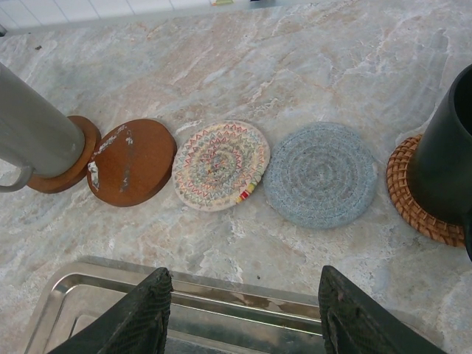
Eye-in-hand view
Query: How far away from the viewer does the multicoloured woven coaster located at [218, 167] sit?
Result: about 0.298 m
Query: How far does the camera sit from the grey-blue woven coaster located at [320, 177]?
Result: about 0.267 m
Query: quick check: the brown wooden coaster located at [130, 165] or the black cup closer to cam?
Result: the black cup
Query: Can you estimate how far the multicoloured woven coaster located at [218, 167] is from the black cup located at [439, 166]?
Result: about 0.189 m
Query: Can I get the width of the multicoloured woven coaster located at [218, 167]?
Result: about 0.106 m
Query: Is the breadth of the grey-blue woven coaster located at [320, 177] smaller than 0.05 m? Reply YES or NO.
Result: NO
